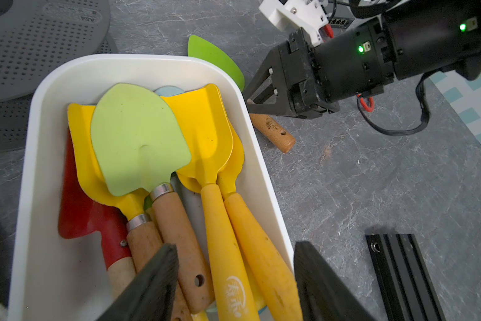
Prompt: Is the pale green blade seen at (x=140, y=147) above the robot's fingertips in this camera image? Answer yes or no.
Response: yes

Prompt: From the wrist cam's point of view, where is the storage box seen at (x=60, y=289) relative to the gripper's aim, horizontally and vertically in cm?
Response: left 11.6 cm / down 6.0 cm

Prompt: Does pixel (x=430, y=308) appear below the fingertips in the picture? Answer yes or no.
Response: yes

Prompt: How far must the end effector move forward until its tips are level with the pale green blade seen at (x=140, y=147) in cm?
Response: around 9.8 cm

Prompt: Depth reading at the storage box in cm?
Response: around 13.9 cm

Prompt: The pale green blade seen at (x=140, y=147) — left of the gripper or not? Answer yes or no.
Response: yes

